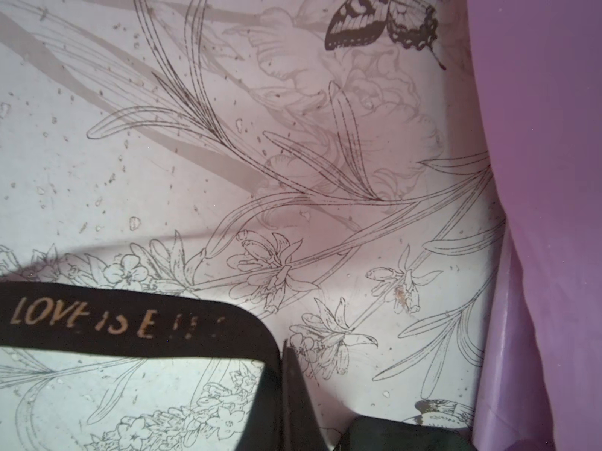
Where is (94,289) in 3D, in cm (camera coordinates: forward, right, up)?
(12.0, -10.4, -3.0)

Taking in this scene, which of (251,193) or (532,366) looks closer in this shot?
(251,193)

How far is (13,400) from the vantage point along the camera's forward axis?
12.0 cm

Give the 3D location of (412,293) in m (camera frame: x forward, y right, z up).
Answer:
(0.158, 0.065, -0.038)

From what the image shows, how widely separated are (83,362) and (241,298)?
0.284 feet

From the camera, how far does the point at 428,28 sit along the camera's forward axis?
0.446 feet

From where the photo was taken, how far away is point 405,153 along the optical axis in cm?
14.4

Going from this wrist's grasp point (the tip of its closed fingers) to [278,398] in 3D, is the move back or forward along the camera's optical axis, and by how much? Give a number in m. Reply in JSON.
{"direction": "back", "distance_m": 0.025}

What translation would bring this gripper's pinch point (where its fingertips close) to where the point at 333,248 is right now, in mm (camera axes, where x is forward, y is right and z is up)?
(48, 27, 36)

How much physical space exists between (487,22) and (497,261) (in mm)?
122

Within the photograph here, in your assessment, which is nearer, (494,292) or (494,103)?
(494,103)

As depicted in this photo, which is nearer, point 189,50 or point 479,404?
point 189,50

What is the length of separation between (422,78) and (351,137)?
1.91 inches

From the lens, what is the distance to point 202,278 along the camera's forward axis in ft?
0.428

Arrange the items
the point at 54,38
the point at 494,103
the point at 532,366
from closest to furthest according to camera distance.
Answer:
the point at 54,38, the point at 494,103, the point at 532,366

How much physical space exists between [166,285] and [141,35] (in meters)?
0.112

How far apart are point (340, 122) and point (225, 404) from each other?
16.0cm

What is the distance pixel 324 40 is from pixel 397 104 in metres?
0.049

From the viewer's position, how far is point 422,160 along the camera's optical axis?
14.6 cm

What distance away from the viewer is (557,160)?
0.142 meters

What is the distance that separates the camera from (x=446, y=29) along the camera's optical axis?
5.44 inches

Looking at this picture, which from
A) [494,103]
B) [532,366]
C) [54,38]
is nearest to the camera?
[54,38]

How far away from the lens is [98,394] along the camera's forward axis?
128mm

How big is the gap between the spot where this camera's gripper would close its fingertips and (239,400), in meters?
0.073

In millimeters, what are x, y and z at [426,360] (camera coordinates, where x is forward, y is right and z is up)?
(167, 77, -78)

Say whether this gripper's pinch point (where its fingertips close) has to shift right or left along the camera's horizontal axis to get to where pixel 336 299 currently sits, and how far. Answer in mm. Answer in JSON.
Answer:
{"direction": "right", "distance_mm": 29}

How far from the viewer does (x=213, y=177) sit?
124mm
